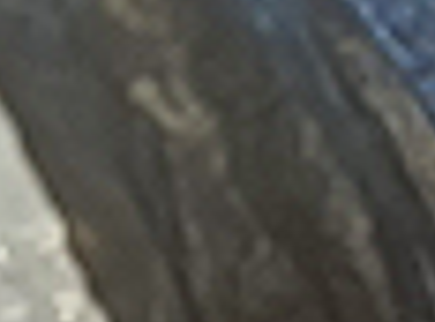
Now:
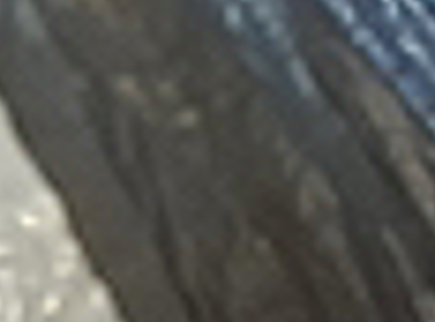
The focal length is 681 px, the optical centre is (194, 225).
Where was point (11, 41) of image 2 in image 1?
moved
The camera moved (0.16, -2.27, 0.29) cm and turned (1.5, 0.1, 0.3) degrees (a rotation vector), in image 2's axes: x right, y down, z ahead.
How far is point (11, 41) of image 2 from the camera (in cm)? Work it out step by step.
Same point in image 1: it moved, so can't triangulate
Depth ~ 10.2 cm
